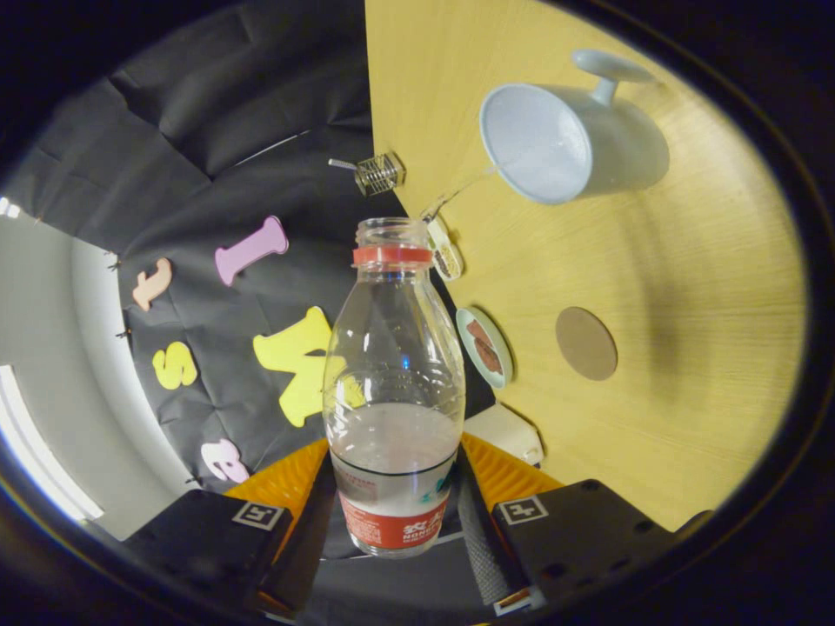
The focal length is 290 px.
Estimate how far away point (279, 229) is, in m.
0.844
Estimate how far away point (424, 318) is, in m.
0.103
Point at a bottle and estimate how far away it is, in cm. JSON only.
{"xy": [395, 385], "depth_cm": 9.8}
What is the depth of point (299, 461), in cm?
11.0
